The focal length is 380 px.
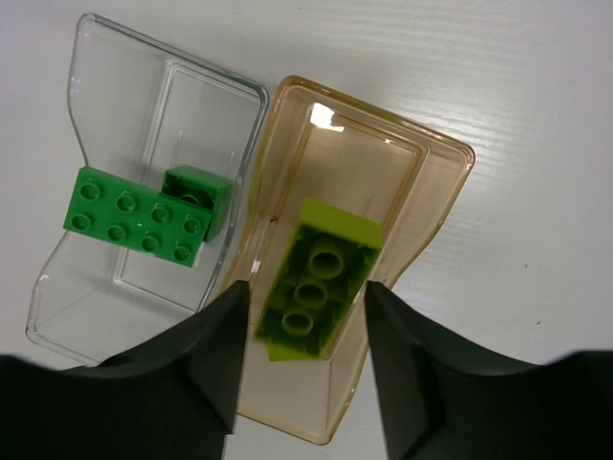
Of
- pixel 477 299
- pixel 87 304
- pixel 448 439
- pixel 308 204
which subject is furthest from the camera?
pixel 87 304

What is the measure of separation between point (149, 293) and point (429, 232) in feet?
0.598

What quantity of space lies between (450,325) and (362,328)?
2.15 inches

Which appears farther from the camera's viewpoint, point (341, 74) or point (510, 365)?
point (341, 74)

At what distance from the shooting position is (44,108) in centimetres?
22.0

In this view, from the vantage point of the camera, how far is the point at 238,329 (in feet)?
0.391

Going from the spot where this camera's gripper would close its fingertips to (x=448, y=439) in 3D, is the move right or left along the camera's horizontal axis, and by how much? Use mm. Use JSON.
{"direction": "right", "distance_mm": 25}

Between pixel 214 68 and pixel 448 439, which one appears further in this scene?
pixel 214 68

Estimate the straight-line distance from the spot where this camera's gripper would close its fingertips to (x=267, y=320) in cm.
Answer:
2.1

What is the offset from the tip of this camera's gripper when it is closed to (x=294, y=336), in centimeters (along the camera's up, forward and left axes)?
(-2.0, 0.5, 0.5)

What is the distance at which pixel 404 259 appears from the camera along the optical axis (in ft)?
0.719

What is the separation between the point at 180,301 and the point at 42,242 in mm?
99

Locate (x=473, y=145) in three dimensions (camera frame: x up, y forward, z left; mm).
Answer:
(48, 202, -86)

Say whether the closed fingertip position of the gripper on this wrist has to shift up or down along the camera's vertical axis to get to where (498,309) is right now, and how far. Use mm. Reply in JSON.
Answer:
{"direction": "down", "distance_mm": 24}

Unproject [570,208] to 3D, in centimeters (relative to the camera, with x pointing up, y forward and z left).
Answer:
(1.5, 20.6, -14.2)

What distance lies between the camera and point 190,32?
19.9 centimetres

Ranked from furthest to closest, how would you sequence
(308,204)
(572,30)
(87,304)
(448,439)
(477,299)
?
(87,304), (477,299), (572,30), (308,204), (448,439)

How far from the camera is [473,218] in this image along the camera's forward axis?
0.213 m

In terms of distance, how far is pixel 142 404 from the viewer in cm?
5.3

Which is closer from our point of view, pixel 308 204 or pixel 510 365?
pixel 510 365

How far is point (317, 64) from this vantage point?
19.8cm

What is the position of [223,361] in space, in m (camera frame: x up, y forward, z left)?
(-0.034, 0.100, 0.024)

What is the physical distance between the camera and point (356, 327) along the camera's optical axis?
9.40 inches

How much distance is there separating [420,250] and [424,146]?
0.059m

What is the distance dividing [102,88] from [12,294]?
16.2 cm

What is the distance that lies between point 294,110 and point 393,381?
0.495 ft

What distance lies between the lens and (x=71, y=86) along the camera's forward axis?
0.214 meters
